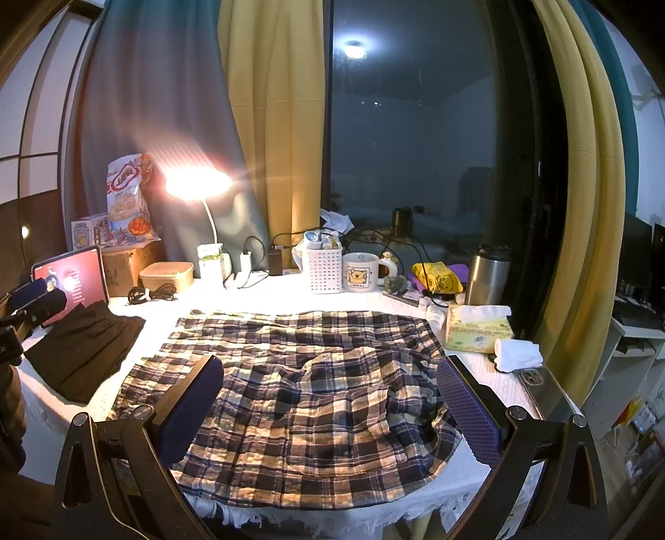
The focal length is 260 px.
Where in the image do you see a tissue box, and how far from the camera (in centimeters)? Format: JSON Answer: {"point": [478, 328], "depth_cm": 38}
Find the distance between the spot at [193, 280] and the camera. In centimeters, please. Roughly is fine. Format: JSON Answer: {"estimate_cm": 70}
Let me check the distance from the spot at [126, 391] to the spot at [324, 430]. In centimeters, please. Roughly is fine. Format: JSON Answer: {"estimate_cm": 30}
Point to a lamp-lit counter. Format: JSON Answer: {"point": [258, 291]}
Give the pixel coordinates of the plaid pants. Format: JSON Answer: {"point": [299, 391]}
